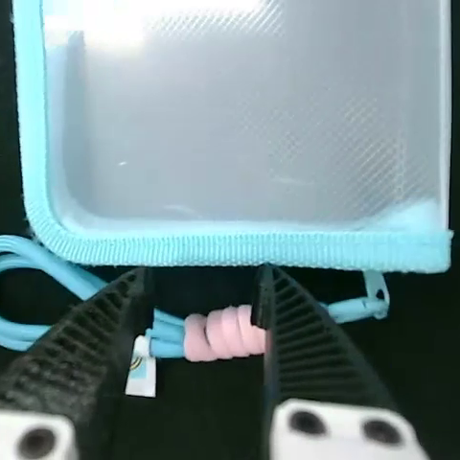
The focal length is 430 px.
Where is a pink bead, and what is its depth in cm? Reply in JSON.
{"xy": [220, 333], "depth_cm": 14.7}
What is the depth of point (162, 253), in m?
0.147
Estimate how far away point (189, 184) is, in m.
0.154
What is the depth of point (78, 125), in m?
0.163
